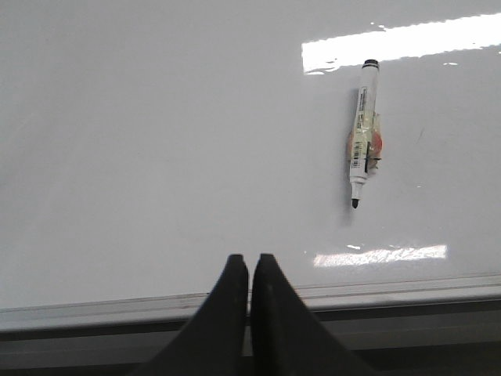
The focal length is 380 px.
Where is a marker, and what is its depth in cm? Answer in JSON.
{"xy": [364, 117], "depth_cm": 33.9}
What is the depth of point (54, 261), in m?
0.350
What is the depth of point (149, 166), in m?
0.369
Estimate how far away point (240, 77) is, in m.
0.389
